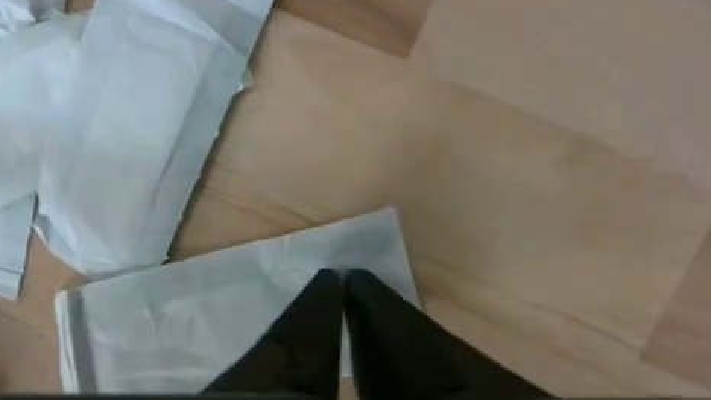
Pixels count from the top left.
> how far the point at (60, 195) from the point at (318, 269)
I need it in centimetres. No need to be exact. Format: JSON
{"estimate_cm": 6}
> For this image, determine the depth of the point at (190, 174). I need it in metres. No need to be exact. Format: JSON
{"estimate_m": 0.10}
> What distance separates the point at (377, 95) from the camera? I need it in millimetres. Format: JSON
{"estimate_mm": 96}
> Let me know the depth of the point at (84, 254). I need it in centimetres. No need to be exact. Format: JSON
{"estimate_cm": 10}
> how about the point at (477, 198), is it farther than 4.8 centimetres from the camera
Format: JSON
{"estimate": true}
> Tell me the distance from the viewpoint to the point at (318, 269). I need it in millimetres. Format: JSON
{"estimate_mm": 102}
